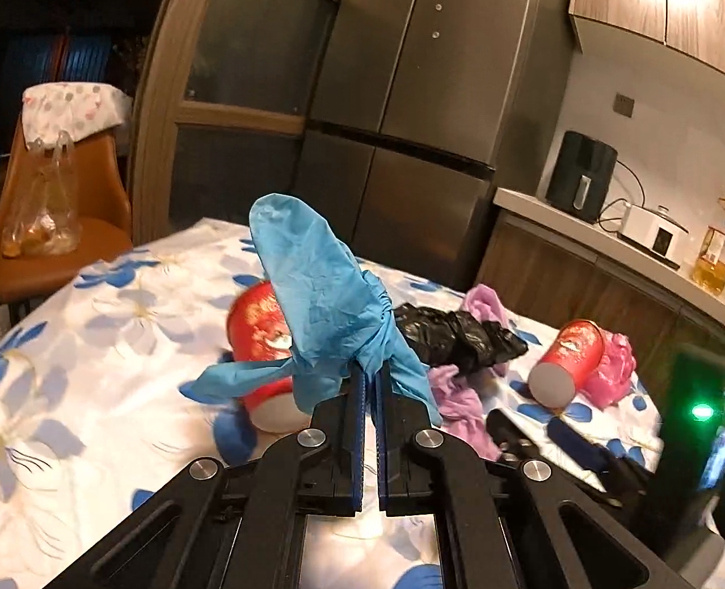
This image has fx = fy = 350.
The surface at column 574, row 84 from the blue glove at column 319, row 288, distance?
1) 258.7cm
2) 159.0cm
Answer: 2
The surface at column 203, row 55 from the surface at column 214, row 53, distance?
1) 3.8cm
2) 2.7cm
Answer: 1
The surface at column 184, row 197 from the surface at column 92, row 211, distance?
1) 32.7cm
2) 55.7cm
3) 19.2cm
Answer: 1
The surface at column 434, row 112 from the surface at column 456, row 130, distance?
1) 8.8cm
2) 16.9cm
Answer: 1
